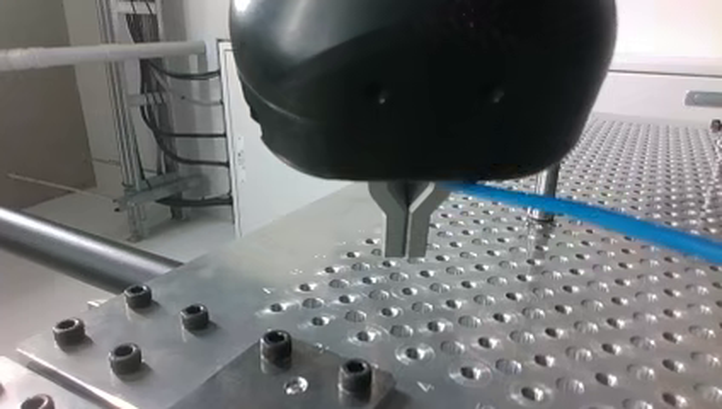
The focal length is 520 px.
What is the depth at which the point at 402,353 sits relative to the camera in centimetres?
18.3

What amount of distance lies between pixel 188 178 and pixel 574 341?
203.6 cm

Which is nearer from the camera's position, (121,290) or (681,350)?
(681,350)

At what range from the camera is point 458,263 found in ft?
0.831

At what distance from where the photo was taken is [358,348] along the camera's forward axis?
0.185 metres

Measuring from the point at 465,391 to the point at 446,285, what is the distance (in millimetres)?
72

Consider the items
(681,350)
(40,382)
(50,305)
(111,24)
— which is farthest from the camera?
(111,24)

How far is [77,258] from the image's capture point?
321mm

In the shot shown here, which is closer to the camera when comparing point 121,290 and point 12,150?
point 121,290

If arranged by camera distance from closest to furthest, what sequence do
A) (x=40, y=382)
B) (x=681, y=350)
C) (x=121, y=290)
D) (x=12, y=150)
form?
(x=40, y=382) < (x=681, y=350) < (x=121, y=290) < (x=12, y=150)

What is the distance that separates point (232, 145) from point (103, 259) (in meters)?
1.446

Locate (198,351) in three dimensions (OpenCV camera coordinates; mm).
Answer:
(-58, 45, 179)

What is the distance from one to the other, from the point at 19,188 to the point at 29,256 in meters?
2.232

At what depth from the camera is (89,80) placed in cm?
224.8

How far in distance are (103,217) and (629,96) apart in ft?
6.354

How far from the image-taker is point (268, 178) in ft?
5.479

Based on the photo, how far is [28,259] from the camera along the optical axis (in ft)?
1.139

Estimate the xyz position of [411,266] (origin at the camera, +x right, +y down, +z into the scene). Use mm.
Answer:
(21, 22, 247)

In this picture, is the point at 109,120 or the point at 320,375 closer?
the point at 320,375

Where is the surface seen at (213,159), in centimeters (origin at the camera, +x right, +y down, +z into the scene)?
(-59.6, -23.9, 201.6)

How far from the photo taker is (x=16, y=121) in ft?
6.983

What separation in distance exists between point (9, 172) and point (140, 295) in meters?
2.399

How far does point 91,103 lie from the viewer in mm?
2294
